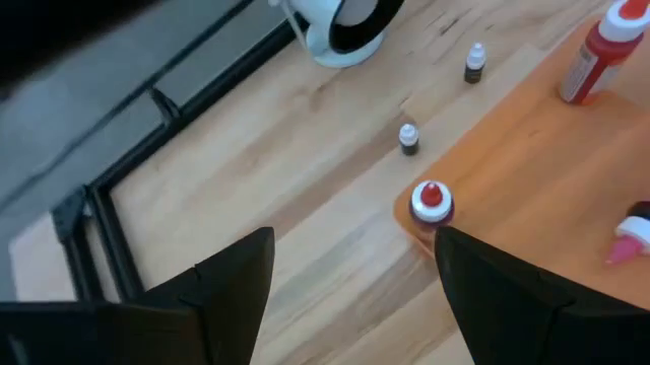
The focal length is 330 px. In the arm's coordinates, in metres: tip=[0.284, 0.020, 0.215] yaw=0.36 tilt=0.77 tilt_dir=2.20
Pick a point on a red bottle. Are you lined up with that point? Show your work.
Red bottle: at (614, 35)
Going straight down, the gripper lands at: (399, 293)
Gap right in the image ~ 0.179 m
Gap up in the image ~ 0.173 m
Image right, in the arm's axes = (cos(yaw), sin(yaw)) = (cos(0.36), sin(0.36)) = (0.936, 0.352)
Image up, in the arm's axes = (-sin(yaw), cos(yaw)) = (-0.352, 0.936)
Move = gap right * image right + gap up * image up = 0.179 * (0.936, 0.352) + 0.173 * (-0.352, 0.936) = (0.107, 0.225) m
New position = tip + move = (0.284, 0.020) + (0.107, 0.225) = (0.391, 0.245) m
Length of the move = sqrt(0.107**2 + 0.225**2) = 0.249 m
Lined up (within 0.02 m)? 0.249 >= 0.02, so no
